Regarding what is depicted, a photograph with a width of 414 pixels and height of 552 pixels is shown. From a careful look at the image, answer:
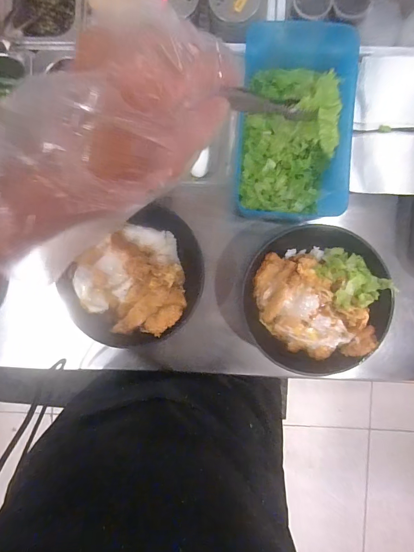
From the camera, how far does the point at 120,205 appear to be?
0.602ft

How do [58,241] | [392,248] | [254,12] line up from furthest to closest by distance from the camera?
[392,248], [254,12], [58,241]

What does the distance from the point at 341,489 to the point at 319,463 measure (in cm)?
13.2

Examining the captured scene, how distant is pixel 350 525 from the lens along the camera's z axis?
1.280 meters

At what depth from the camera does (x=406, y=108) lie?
407 mm

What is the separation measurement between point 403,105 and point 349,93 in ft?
0.263

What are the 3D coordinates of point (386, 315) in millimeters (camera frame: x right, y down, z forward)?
(269, 59, 510)

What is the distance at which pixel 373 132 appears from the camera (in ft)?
1.402

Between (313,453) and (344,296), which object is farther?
(313,453)

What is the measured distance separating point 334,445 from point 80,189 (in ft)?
4.618

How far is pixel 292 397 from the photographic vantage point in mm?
1269

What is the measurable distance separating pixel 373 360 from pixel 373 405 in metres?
0.883

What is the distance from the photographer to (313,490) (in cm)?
127.3

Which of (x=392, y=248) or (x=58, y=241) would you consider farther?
(x=392, y=248)

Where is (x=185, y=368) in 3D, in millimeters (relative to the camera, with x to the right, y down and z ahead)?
(-30, 132, 486)

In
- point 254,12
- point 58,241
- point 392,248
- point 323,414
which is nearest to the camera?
point 58,241

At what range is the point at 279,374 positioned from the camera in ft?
1.583

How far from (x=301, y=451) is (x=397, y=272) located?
1023mm

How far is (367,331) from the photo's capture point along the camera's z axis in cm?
41.3

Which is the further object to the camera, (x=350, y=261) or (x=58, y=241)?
(x=350, y=261)

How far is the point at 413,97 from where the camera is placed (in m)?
0.400

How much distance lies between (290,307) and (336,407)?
40.95 inches

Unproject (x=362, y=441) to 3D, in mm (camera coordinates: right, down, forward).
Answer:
(579, 613, 1264)
